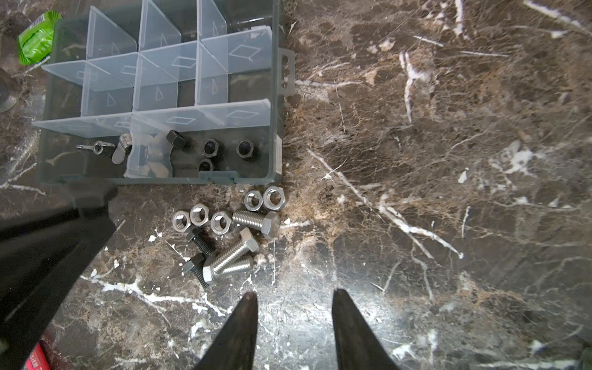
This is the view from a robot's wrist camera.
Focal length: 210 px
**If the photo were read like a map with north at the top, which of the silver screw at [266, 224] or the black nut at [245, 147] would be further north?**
The black nut

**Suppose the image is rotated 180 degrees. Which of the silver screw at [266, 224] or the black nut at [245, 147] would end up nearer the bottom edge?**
The black nut

